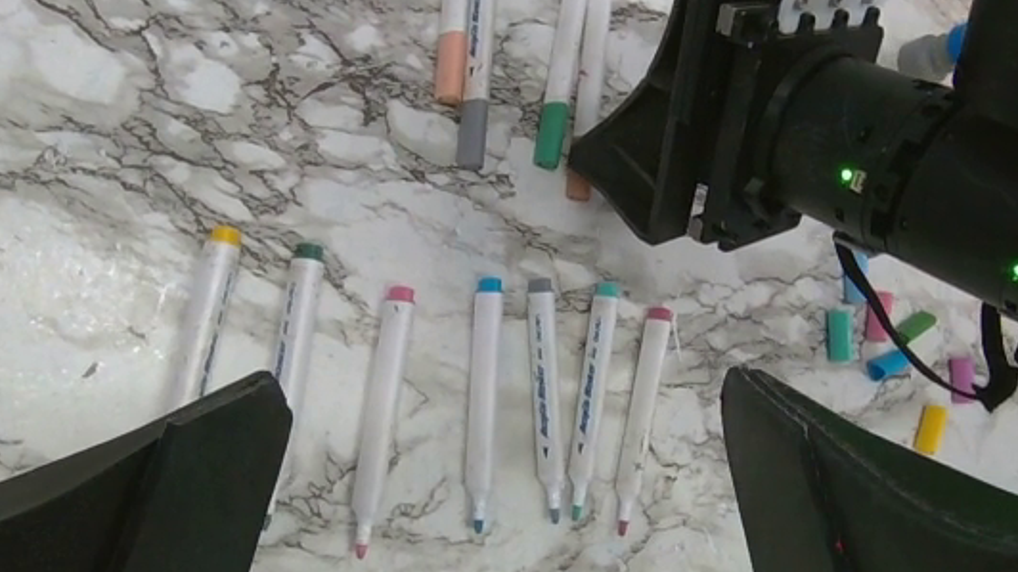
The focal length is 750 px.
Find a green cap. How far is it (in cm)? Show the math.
Location: (555, 115)
Edge pixels: (545, 166), (558, 102)
Size in pixels = √((558 − 545)² + (166 − 102)²) = 65 px
True size ≈ 3.1 cm
Distance from the camera = focal length × true size / size in pixels = 750 × 3.1 / 65 = 35.8 cm
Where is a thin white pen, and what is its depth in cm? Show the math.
Location: (657, 330)
Edge pixels: (618, 534), (661, 307)
Size in pixels = √((661 − 618)² + (534 − 307)²) = 231 px
True size ≈ 11.3 cm
Distance from the camera = focal length × true size / size in pixels = 750 × 11.3 / 231 = 36.7 cm
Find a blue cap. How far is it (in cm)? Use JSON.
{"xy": [883, 364], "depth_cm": 45.6}
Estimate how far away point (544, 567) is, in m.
0.345
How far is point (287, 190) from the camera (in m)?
0.305
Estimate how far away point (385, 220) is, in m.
0.323
